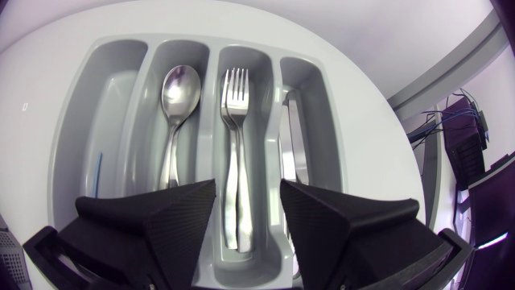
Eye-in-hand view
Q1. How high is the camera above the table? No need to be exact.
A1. It's 187 mm up.

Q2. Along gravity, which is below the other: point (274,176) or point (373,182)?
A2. Point (373,182) is lower.

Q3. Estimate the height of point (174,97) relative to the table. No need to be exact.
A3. It's 22 mm up.

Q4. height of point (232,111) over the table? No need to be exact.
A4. It's 16 mm up.

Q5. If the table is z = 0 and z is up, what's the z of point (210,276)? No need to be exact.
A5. Its height is 49 mm.

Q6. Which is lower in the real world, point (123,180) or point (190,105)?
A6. It's point (190,105).

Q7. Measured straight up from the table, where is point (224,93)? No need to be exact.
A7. It's 21 mm up.

